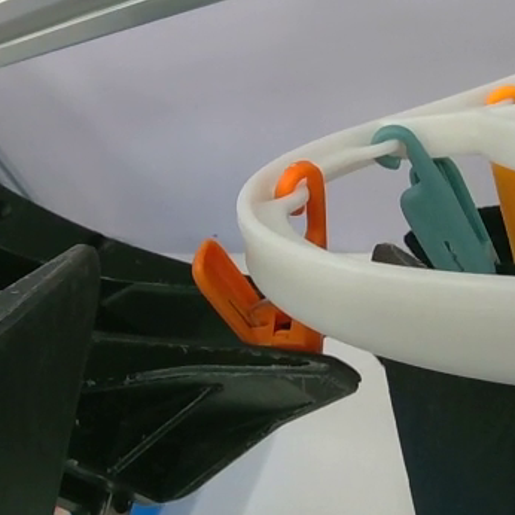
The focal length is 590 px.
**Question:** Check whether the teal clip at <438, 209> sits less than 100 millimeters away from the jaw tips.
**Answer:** yes

